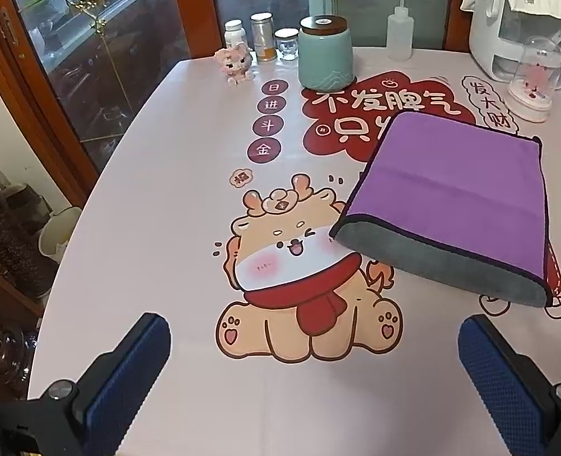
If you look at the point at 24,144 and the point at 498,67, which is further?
the point at 24,144

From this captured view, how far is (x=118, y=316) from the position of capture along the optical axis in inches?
16.16

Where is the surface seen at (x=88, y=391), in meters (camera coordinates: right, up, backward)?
(-0.050, -0.042, -0.071)

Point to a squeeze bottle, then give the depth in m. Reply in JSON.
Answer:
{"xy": [398, 29], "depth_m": 0.657}

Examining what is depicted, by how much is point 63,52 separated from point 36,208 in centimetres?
80.0

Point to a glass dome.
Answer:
(533, 80)

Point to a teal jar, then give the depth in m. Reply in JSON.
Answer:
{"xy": [326, 52], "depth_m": 0.575}

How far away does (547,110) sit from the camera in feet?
1.680

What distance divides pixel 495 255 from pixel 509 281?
59 mm

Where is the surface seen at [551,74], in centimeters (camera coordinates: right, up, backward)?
(52.4, 30.2, -46.9)

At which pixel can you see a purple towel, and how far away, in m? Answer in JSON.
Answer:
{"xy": [453, 187], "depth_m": 0.458}

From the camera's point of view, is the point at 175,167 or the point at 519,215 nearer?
the point at 519,215

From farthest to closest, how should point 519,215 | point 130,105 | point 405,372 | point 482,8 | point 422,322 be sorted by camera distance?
1. point 130,105
2. point 482,8
3. point 519,215
4. point 422,322
5. point 405,372

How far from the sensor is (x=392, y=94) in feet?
2.048

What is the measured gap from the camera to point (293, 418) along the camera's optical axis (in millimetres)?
315

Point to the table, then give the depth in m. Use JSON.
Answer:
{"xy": [178, 232], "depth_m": 0.480}

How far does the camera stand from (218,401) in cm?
33.5

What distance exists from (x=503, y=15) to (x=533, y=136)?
268mm

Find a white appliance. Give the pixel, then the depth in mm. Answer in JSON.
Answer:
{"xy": [526, 25], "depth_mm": 501}

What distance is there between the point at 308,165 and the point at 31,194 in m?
1.437

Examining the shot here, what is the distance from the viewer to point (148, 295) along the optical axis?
16.68 inches

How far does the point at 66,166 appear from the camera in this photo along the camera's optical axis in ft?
4.015

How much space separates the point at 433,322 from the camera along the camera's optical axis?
1.156ft
